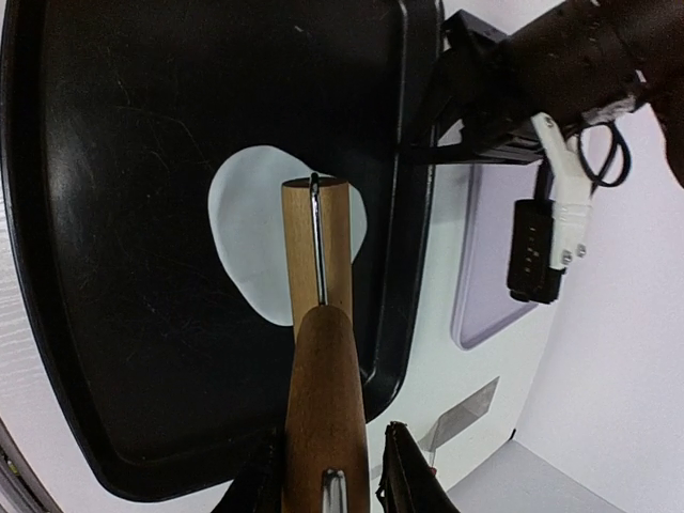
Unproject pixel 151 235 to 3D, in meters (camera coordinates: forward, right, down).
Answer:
(0.168, -0.091, -0.011)

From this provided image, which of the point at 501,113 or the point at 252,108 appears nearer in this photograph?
the point at 501,113

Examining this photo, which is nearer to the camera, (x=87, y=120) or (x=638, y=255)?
(x=87, y=120)

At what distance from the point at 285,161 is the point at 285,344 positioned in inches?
4.66

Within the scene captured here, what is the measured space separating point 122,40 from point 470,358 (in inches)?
17.21

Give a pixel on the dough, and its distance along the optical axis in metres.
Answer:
[248, 229], 0.194 metres

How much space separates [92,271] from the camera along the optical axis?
15.4 cm

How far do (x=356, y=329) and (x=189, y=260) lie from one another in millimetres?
140

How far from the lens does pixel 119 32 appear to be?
127 mm

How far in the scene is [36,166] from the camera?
12.4 cm

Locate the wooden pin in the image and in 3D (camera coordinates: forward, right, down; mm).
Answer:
(317,258), at (155, -7, 0)

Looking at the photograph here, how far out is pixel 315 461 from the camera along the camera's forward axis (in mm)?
76

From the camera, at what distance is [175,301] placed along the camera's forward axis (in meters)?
0.186

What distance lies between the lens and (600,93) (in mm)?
121

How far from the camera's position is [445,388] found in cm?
39.2

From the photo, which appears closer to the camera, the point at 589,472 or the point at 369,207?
the point at 369,207

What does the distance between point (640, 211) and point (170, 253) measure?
0.607 metres

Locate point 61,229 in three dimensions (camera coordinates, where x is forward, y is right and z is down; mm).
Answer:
(140, -128, -13)

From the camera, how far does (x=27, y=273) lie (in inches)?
4.58
